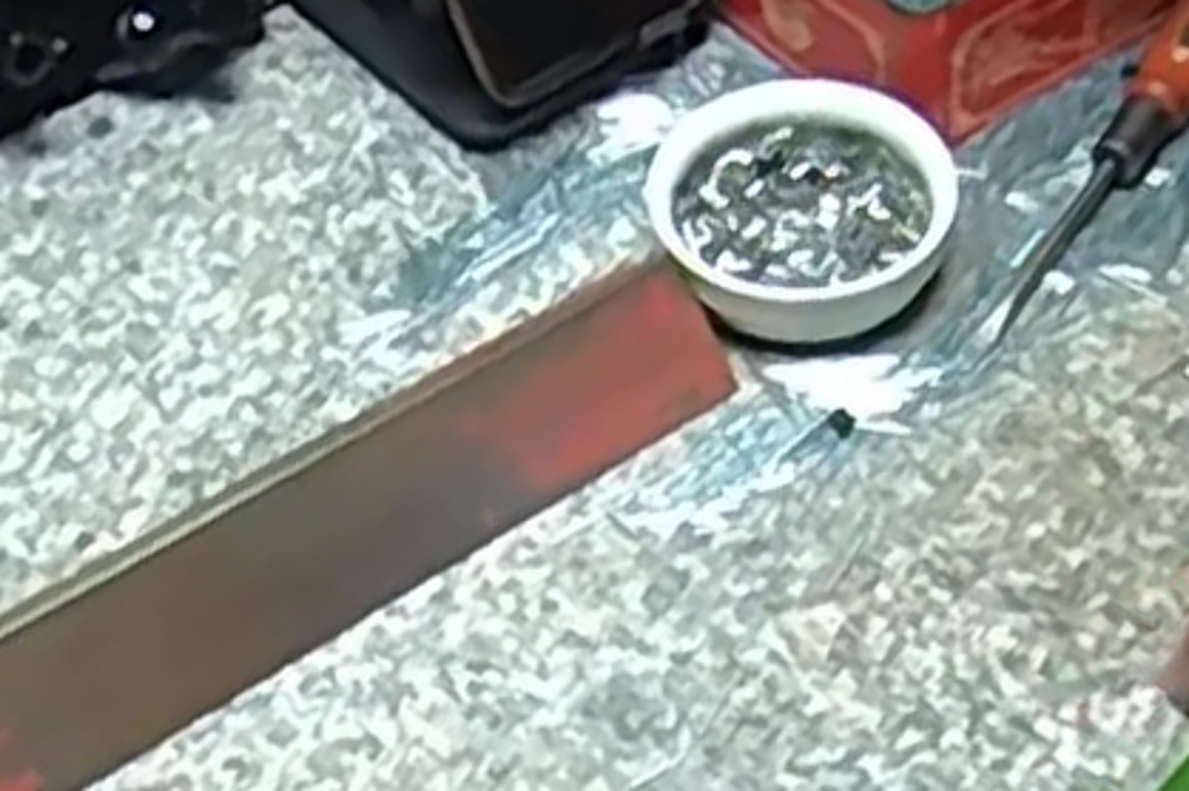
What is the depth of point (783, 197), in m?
0.459
